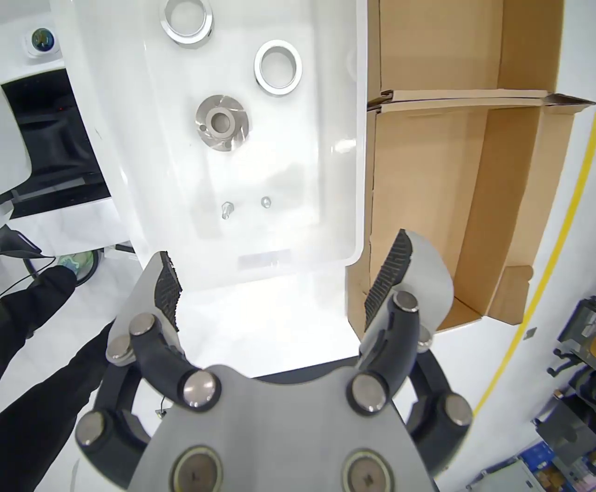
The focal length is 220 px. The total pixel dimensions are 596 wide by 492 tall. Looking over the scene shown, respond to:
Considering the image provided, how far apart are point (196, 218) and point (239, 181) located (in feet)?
0.240

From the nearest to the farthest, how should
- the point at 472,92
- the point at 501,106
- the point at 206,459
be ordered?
the point at 206,459 → the point at 472,92 → the point at 501,106

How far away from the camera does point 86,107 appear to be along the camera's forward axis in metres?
0.222

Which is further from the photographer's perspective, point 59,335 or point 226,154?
point 59,335

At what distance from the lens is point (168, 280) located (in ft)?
0.346

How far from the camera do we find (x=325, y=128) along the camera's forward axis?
260 millimetres

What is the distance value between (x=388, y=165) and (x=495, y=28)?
21.3cm

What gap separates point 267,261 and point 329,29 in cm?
25.3

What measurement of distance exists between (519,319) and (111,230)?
939mm

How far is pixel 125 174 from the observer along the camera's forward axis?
177 millimetres

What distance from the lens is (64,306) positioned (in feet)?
3.511

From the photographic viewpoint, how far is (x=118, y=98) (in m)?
0.223

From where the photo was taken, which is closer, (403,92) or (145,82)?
(403,92)

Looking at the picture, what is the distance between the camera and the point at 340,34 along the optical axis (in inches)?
8.76

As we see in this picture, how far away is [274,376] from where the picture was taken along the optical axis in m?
0.424

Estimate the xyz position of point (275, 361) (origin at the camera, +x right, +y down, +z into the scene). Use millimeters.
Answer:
(-22, 225, 411)

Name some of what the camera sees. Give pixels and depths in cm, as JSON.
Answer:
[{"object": "shallow white tray", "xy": [358, 139], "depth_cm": 18.0}, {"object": "flanged hub", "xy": [223, 123], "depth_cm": 22.9}]

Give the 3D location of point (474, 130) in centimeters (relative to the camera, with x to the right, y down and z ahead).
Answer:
(25.6, -15.0, 28.6)
